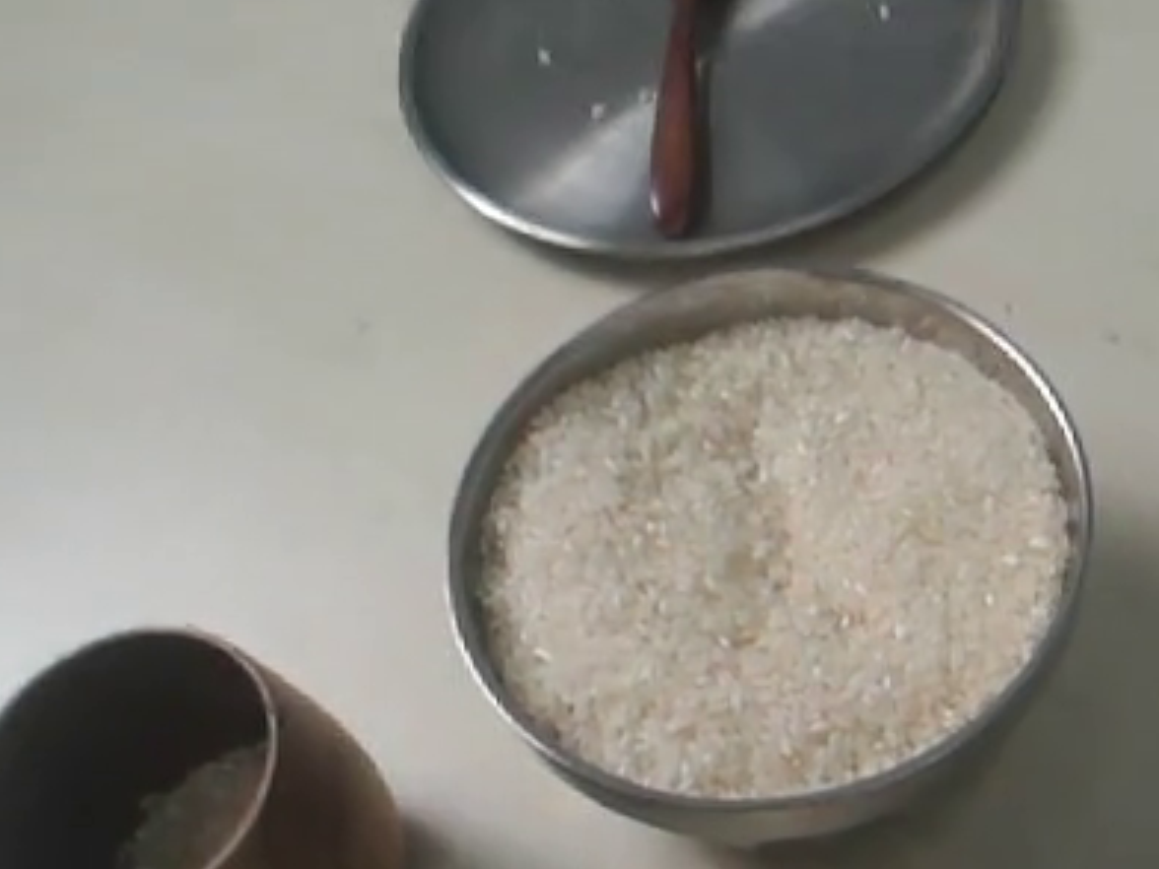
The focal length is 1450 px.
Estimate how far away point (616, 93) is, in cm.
47.1
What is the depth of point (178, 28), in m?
0.534
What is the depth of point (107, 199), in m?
0.491
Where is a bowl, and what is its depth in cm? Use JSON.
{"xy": [678, 314], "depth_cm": 34.6}
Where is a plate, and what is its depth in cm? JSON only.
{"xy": [850, 81], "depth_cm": 45.7}
